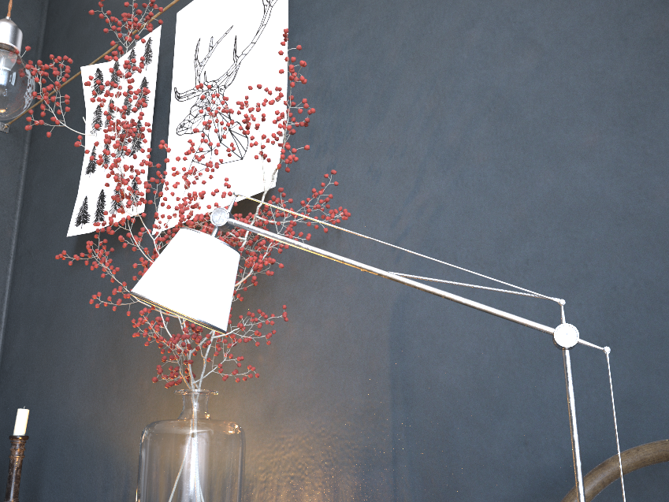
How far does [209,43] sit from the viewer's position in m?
1.74

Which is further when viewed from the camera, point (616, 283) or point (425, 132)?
point (425, 132)

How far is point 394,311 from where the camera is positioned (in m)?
1.26

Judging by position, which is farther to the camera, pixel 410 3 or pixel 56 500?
pixel 56 500

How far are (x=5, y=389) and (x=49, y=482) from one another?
0.53 m

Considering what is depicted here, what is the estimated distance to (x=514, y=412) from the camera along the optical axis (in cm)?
106

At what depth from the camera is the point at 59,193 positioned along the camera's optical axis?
246 centimetres

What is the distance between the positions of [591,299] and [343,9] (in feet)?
2.89

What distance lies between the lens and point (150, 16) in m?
1.16

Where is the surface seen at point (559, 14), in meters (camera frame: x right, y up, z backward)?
(0.37, 0.39, -1.15)

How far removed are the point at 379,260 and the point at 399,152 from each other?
21cm

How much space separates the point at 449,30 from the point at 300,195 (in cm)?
46

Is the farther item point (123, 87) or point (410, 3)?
point (123, 87)

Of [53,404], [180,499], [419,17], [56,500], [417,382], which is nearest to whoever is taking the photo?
[180,499]

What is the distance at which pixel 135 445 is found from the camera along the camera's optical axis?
177 centimetres

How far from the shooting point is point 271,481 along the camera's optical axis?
1.40 meters

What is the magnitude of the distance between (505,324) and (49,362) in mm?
1656

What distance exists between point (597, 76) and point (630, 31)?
0.25 ft

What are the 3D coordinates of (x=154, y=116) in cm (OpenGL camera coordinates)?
(-54, 40, -207)

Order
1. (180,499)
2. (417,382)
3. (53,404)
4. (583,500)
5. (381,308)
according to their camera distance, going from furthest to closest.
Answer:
(53,404)
(381,308)
(417,382)
(180,499)
(583,500)

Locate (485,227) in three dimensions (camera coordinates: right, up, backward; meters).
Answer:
(0.25, 0.04, -1.17)

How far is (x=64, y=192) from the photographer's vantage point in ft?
7.96

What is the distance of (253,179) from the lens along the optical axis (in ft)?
4.78
